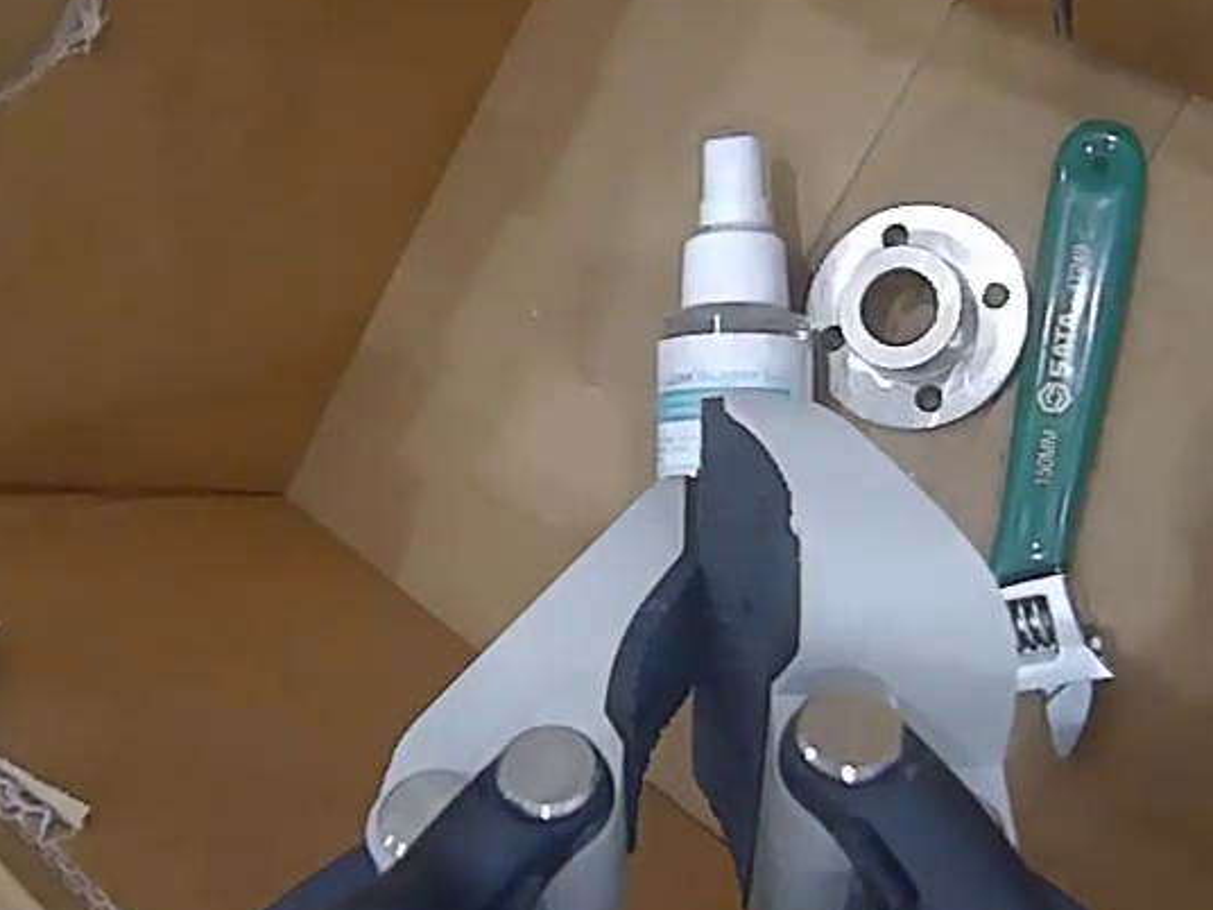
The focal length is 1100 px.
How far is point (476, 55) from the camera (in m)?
0.315
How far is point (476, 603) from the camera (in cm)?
32.2
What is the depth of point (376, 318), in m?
0.338
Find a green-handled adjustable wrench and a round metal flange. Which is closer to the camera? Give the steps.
Green-handled adjustable wrench: pixel (1100, 166), depth ≈ 24.7 cm
Round metal flange: pixel (919, 290), depth ≈ 27.2 cm
Compare the depths: 24.7 < 27.2
Answer: green-handled adjustable wrench
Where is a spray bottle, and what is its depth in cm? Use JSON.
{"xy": [738, 331], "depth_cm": 25.0}
